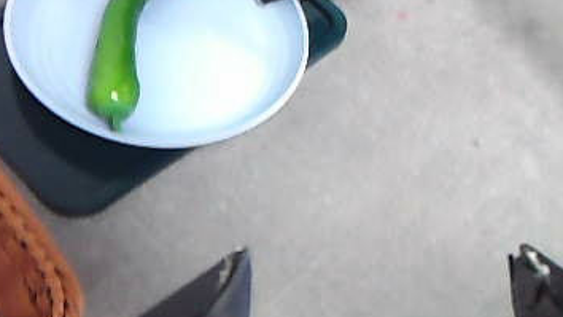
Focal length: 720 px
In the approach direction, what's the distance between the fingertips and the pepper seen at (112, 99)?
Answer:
13.4 inches
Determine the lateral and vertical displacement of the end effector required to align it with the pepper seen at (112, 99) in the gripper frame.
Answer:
left by 7.0 inches, down by 3.1 inches
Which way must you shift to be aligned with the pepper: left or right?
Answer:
left
